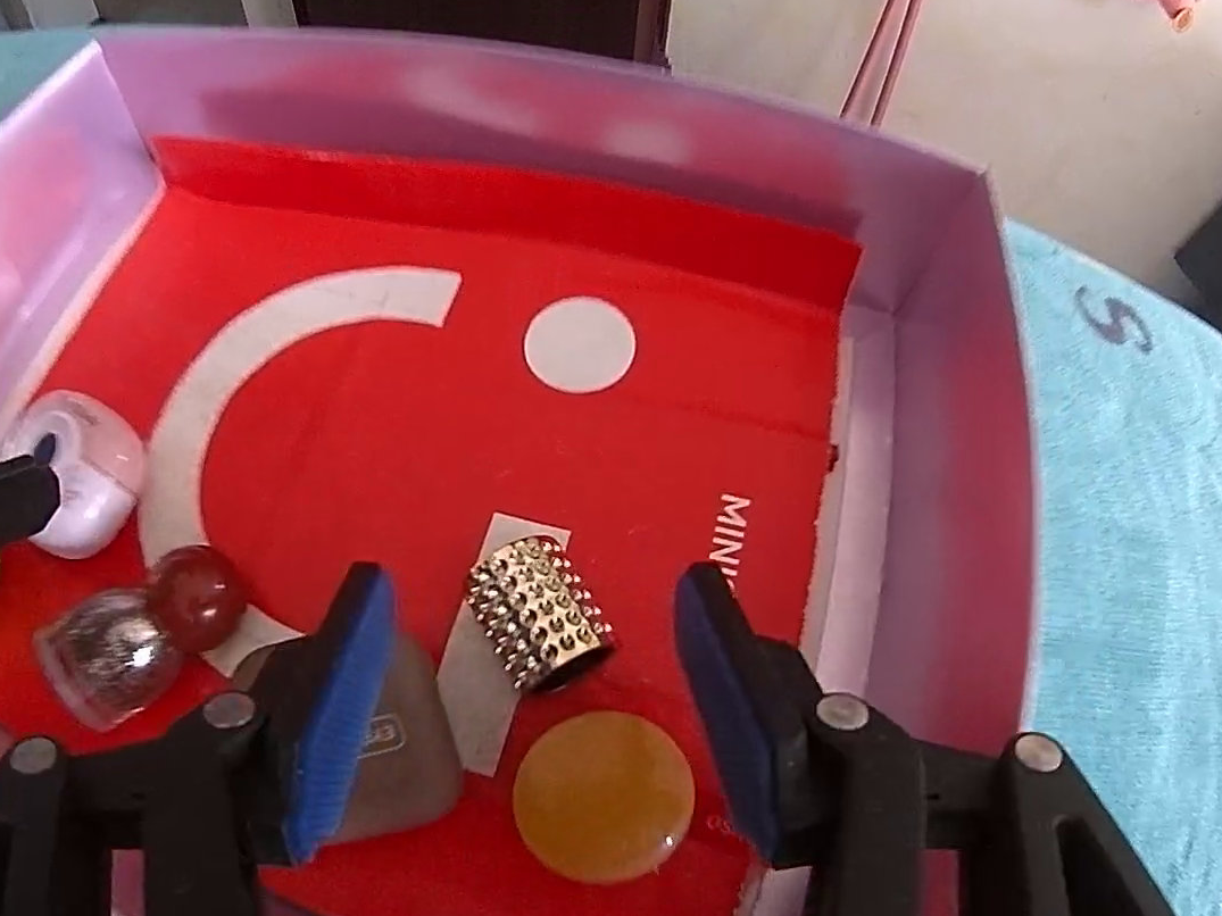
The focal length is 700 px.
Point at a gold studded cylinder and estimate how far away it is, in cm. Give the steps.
Location: (545, 626)
Edges: (489, 641), (585, 584)
Size in pixels = sqrt((585 - 489)^2 + (641 - 584)^2) = 112 px
True size: about 2.4 cm
Depth = focal length * true size / size in pixels = 700 * 2.4 / 112 = 15.0 cm
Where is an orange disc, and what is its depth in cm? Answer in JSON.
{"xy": [601, 796], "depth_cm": 12.4}
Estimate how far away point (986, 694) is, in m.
0.096
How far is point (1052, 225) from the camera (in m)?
1.027
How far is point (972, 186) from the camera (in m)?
0.154
